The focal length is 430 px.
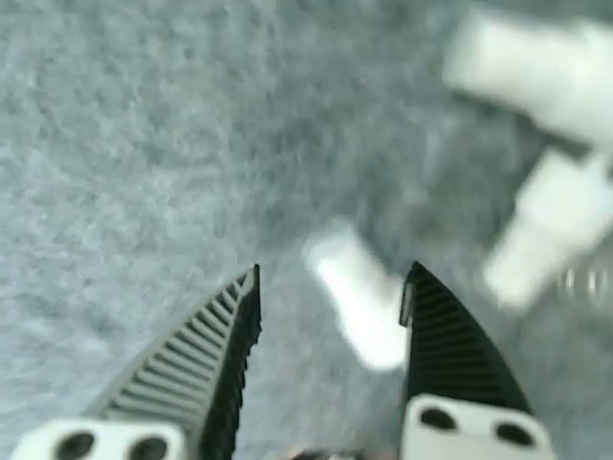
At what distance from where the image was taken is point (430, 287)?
0.119 metres

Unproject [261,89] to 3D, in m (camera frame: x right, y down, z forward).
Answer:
(-0.012, -0.039, 0.115)

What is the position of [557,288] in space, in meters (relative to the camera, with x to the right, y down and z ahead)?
(0.088, 0.018, 0.153)

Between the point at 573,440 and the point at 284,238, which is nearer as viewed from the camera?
the point at 284,238

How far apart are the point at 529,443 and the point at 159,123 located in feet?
0.363

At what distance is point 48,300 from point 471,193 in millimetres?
142

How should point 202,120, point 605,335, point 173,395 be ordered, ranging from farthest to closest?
point 605,335 > point 202,120 > point 173,395

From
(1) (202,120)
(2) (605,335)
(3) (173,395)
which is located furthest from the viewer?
(2) (605,335)

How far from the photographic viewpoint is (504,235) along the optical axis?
13.9 cm

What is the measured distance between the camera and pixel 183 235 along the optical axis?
13.6cm

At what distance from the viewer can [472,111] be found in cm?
11.9

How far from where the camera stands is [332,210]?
134 mm

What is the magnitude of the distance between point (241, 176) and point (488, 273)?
0.280ft

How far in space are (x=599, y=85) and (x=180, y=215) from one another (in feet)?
0.375

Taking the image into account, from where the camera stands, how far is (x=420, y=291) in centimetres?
11.7

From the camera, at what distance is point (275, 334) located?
159mm

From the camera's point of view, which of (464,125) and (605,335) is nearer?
(464,125)

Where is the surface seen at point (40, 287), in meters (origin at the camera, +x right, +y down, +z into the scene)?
(-0.087, 0.016, 0.142)

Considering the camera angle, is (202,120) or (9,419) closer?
(202,120)

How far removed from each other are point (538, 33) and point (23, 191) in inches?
5.59

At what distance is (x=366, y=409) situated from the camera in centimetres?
18.3

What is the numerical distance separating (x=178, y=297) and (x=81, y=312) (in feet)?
0.110

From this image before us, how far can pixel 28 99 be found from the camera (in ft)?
0.371
